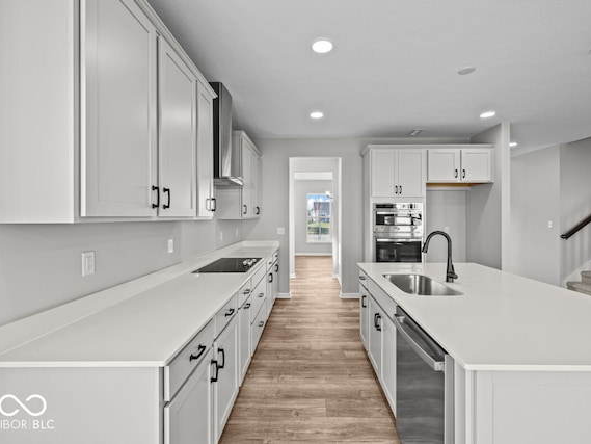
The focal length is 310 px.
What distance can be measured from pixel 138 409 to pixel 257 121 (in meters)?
3.76

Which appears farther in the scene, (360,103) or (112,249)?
(360,103)

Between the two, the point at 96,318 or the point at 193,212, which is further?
the point at 193,212

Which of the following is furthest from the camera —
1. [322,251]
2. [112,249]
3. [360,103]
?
[322,251]

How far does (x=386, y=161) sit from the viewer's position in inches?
179

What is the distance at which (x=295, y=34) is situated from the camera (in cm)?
218

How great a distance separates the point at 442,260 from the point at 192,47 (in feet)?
15.6

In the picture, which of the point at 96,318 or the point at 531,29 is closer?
the point at 96,318

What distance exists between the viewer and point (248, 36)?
7.30 feet

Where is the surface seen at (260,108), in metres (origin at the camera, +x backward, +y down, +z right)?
(-3.75, -1.35, -0.42)

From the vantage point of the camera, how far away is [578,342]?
44.3 inches

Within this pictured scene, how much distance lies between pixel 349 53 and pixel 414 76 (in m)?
0.79

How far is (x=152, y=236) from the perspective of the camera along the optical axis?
2320mm

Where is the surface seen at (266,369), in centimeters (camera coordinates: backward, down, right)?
(-276, 129, -25)

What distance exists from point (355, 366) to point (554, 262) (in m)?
5.07

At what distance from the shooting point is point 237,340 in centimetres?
217

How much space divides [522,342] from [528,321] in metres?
0.28

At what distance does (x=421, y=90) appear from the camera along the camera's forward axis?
125 inches

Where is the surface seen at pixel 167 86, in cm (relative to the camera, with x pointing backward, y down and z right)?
(-176, -75, -71)

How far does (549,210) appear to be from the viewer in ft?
18.7

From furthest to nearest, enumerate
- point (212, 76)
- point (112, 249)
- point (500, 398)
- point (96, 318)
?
1. point (212, 76)
2. point (112, 249)
3. point (96, 318)
4. point (500, 398)

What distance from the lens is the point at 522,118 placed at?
13.1 feet

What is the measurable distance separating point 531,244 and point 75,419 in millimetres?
7318
